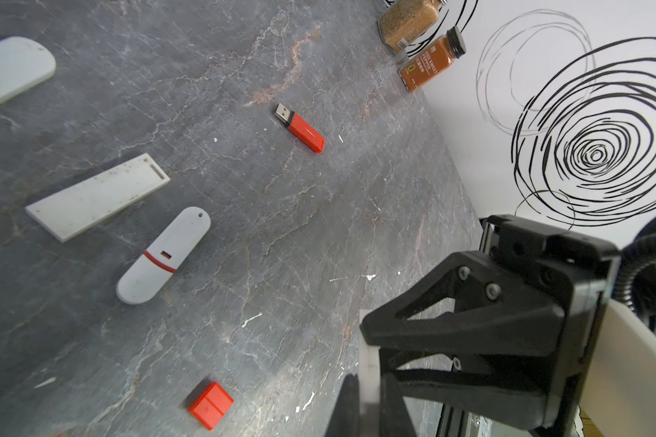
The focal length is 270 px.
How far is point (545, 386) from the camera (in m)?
0.119
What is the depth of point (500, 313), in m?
0.112
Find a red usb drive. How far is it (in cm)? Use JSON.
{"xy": [294, 121], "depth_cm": 25.0}
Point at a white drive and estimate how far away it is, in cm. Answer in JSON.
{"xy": [157, 264], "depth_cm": 14.6}
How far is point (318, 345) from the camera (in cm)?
22.2
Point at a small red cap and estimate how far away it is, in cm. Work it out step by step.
Location: (213, 402)
Edge pixels: (201, 394), (223, 415)
Size in pixels = sqrt((223 - 201)^2 + (415 - 394)^2) = 30 px
Real size: about 1.7 cm
Distance from the camera = focal length * real size / size in pixels = 270 * 1.7 / 30 = 15.3 cm
